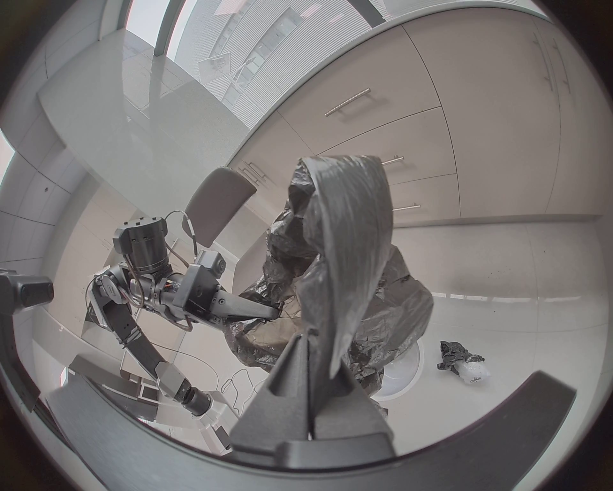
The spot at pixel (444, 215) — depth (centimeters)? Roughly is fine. Roughly 54 centimeters.
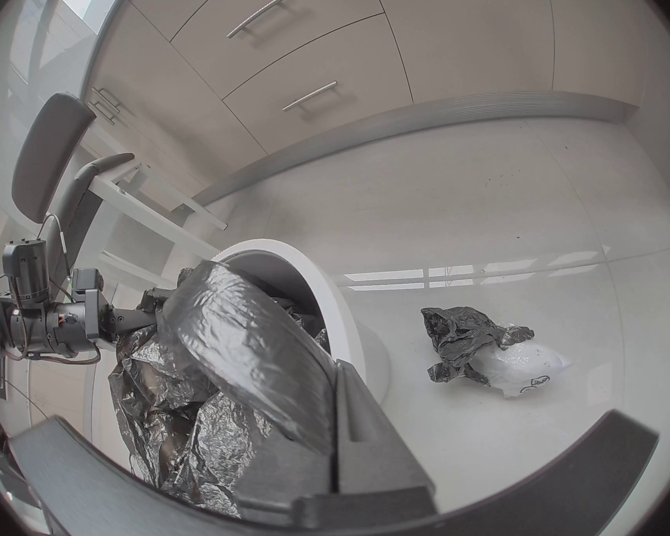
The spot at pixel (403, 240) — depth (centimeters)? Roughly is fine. Roughly 38 centimeters.
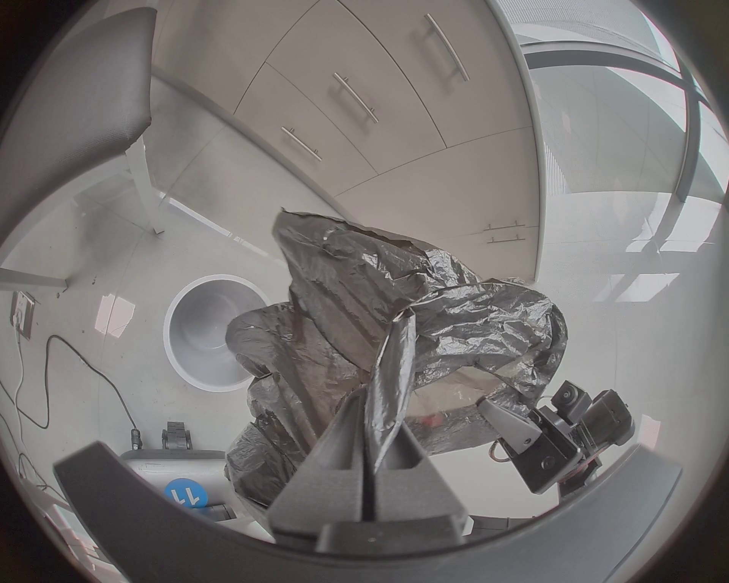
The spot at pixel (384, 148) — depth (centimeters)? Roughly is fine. Roughly 46 centimeters.
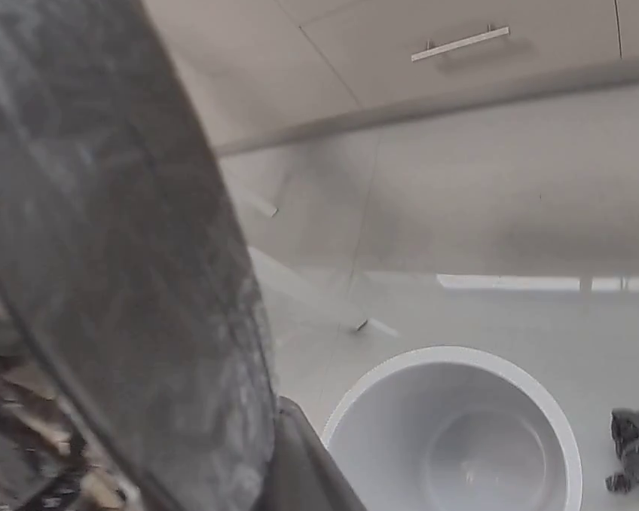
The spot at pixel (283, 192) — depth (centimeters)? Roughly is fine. Roughly 93 centimeters.
